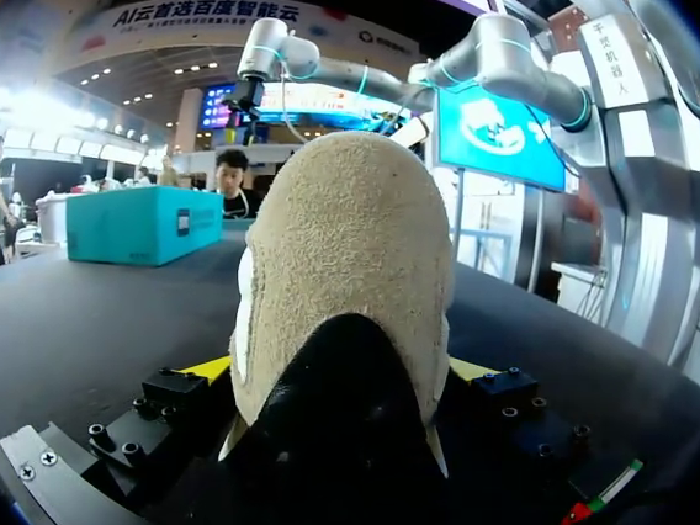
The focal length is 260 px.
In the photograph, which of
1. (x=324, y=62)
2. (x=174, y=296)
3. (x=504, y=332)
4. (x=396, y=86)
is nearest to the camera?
(x=504, y=332)

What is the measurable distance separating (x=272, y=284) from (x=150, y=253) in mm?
438

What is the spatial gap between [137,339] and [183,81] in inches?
329.16

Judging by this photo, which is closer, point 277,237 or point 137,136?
point 277,237

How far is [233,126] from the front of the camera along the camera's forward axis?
530mm

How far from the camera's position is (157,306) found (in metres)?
0.22

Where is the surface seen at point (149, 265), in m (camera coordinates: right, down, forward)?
(-0.350, 0.006, 0.360)

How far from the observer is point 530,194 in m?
1.63

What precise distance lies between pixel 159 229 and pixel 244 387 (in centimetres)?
43.0

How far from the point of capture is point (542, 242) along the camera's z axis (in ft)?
5.31

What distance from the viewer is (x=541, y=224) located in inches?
61.15

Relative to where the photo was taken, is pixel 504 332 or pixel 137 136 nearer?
pixel 504 332

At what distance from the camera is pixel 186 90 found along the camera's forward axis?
5.12 meters

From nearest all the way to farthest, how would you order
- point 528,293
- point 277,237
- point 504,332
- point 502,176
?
point 277,237, point 504,332, point 528,293, point 502,176

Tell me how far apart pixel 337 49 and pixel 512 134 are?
21.701ft

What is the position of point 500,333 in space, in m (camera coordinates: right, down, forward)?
(0.155, 0.072, 0.228)

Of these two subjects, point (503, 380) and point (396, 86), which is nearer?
point (503, 380)

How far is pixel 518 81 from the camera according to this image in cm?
31.1

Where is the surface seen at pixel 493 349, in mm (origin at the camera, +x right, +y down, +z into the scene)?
(127, 76, 196)

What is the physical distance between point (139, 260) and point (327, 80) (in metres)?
0.68

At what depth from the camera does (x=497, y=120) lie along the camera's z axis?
4.407 ft

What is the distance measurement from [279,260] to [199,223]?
1.919 feet

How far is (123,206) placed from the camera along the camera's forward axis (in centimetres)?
32.5
